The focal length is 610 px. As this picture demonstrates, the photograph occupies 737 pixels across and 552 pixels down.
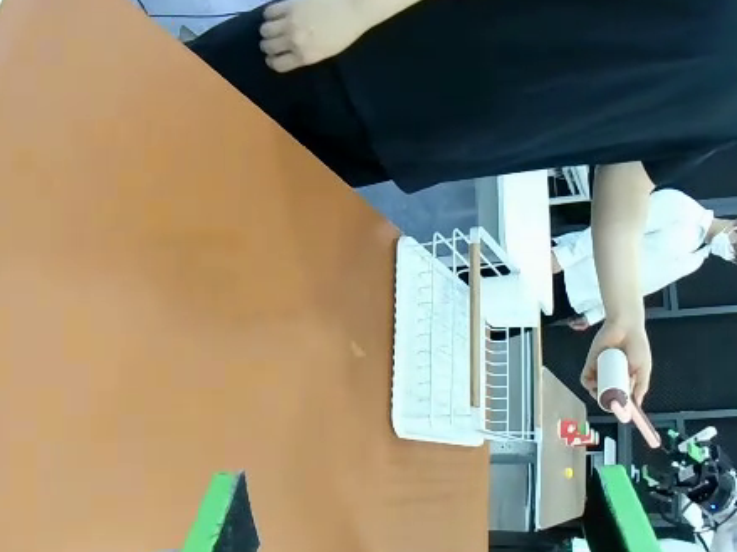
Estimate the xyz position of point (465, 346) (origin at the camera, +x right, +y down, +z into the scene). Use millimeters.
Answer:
(186, 135, 1152)

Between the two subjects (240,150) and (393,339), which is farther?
(393,339)

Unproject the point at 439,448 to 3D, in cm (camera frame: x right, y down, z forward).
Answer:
(11.8, 29.2, 99.7)

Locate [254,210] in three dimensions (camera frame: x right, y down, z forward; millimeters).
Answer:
(-116, -67, 612)

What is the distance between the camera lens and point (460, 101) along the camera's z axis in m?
0.703

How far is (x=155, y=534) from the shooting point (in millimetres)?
436

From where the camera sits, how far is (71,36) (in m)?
0.411

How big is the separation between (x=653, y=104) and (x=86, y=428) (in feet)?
2.275

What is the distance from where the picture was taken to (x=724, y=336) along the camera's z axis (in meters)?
3.084

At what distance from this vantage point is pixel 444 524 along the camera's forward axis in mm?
982

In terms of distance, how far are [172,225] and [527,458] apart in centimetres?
175.6

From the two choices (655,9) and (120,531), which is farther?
(655,9)

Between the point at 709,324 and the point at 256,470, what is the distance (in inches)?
130.79

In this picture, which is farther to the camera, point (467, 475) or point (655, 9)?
point (467, 475)

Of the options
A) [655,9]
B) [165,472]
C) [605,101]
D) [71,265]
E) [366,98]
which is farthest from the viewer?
[366,98]

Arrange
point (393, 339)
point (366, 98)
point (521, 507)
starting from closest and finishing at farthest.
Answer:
point (366, 98) < point (393, 339) < point (521, 507)

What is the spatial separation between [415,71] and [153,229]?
1.239ft

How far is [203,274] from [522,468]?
178.0 centimetres

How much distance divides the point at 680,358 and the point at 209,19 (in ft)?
9.857

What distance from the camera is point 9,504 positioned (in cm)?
32.7

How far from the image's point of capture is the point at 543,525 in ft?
6.033

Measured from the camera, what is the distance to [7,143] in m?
0.359

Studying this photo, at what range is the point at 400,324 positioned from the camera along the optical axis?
89.4cm
